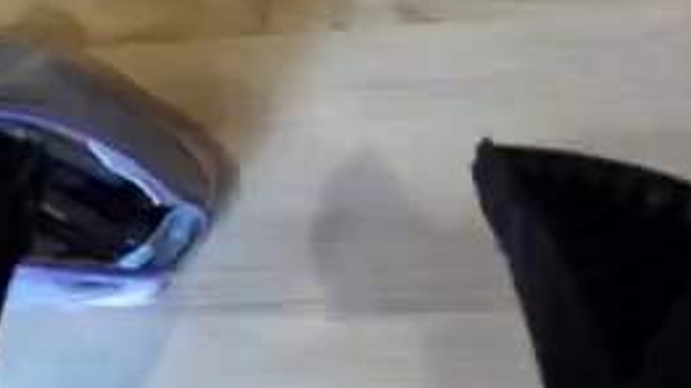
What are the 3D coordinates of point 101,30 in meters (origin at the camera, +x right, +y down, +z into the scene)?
(-0.128, -0.085, 0.490)

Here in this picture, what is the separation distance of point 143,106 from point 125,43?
3.8 cm

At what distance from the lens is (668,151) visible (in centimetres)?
45.6

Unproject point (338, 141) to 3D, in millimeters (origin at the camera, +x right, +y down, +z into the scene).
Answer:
(-4, -26, 474)

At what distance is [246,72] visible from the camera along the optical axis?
48.0cm

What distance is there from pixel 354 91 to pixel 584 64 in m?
0.108

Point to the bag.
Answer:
(30, 125)

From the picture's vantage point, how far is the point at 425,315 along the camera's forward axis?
0.466m

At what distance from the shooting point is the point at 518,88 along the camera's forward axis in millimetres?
464

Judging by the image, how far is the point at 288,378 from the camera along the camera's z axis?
0.473 m

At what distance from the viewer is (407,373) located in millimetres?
466

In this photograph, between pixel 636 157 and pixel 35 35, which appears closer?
pixel 636 157

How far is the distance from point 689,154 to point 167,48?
254 mm

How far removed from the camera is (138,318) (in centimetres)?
48.3

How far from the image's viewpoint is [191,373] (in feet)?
1.570

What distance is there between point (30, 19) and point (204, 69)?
0.101 metres
